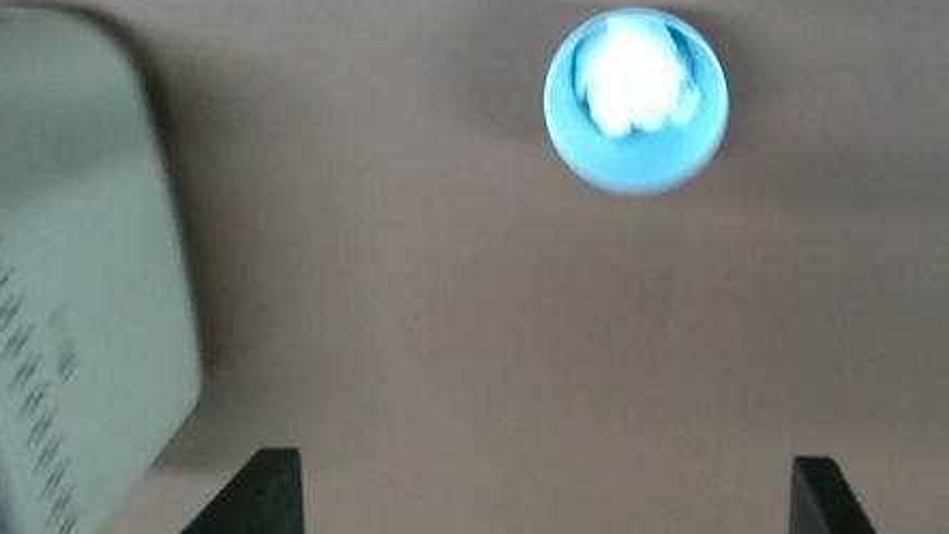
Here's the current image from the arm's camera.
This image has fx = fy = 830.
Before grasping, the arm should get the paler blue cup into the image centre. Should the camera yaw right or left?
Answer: right
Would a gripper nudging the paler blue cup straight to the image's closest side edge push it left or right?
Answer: right
